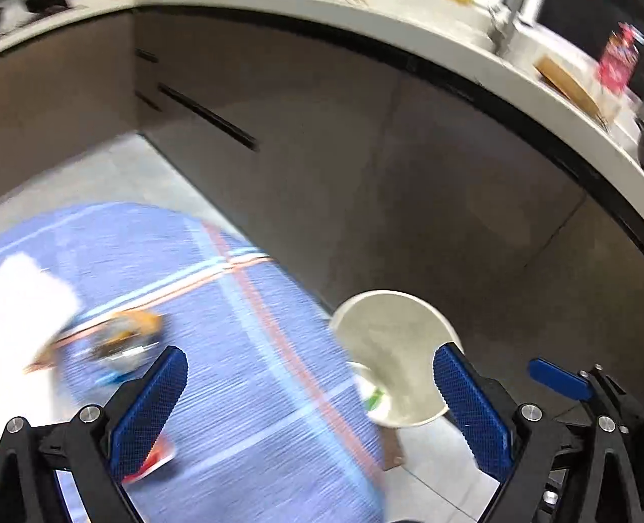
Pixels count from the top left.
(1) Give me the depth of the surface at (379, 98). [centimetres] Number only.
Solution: 47.6
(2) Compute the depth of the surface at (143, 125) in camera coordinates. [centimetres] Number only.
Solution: 128.9
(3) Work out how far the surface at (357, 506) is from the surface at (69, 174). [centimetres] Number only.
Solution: 167.4
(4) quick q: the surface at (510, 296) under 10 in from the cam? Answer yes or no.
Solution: No.
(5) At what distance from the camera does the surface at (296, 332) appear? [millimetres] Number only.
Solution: 261
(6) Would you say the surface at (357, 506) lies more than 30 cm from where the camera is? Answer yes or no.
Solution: No.
